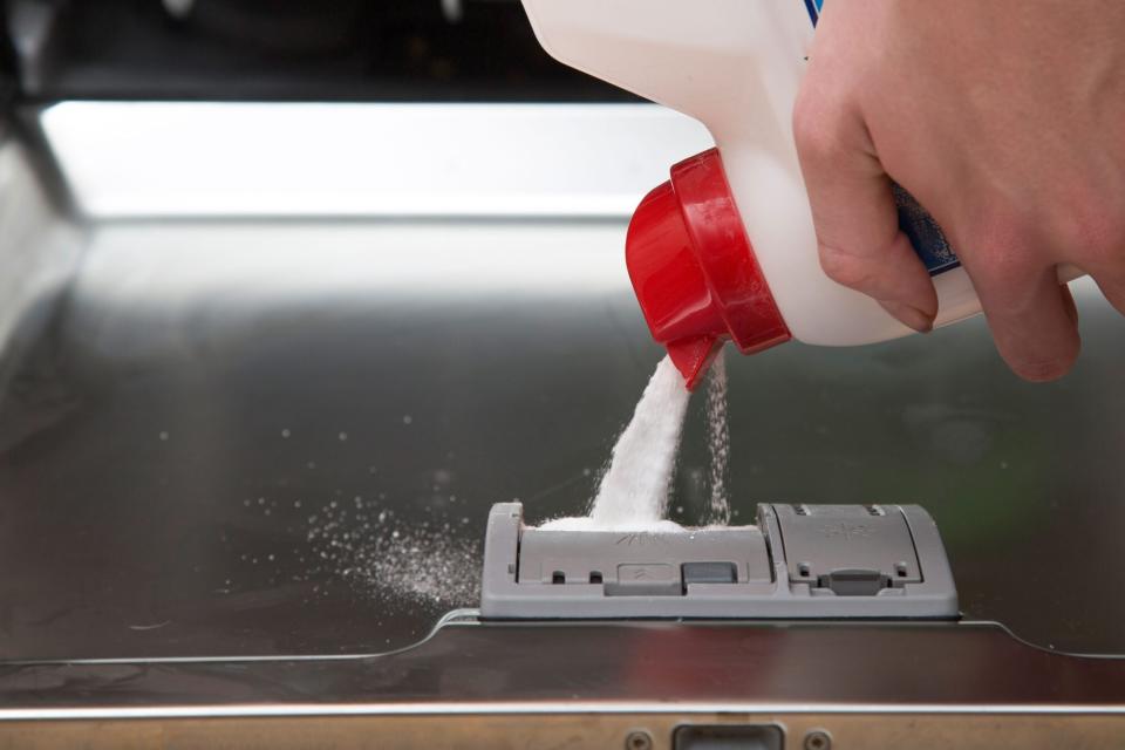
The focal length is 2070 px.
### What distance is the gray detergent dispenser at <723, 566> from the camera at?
72 cm.

